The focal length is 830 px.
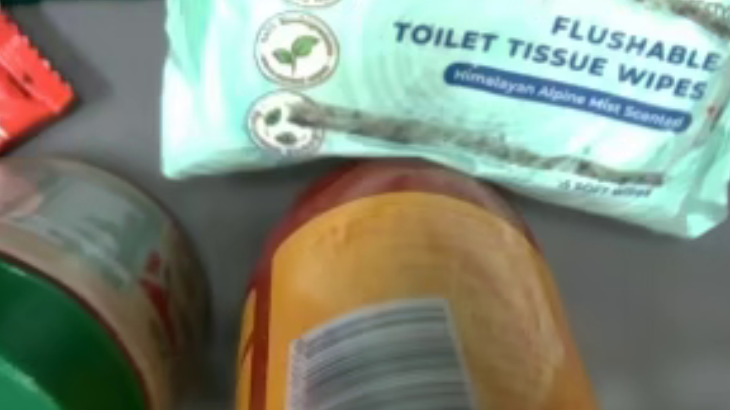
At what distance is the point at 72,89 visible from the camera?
6.92 inches

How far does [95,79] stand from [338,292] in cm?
9.8

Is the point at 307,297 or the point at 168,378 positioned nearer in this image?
the point at 307,297

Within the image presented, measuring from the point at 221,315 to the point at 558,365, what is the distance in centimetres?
11.5

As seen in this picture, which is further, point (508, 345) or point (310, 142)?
point (310, 142)

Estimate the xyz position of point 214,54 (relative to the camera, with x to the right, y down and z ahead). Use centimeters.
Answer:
(-2.6, -2.6, 14.9)

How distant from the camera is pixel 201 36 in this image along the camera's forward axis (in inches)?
5.84

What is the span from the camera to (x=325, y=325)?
0.340 ft

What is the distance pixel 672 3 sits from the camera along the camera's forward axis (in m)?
0.14

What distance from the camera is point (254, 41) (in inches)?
5.70

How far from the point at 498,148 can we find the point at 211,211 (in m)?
0.07

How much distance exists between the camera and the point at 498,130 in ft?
0.50

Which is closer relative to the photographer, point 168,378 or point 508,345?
point 508,345

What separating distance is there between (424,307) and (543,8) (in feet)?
0.22

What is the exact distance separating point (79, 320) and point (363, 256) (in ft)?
0.15

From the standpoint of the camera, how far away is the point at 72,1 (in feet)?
0.58

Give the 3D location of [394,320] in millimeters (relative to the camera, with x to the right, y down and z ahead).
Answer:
(4, 14, 100)

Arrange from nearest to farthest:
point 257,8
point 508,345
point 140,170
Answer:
1. point 508,345
2. point 257,8
3. point 140,170

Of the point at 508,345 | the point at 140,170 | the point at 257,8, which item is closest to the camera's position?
the point at 508,345

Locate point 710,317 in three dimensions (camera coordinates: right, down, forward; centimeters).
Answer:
(8.8, 2.9, 20.2)

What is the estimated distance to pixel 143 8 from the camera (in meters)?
0.18

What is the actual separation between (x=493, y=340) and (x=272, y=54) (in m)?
0.07

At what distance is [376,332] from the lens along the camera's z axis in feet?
0.32
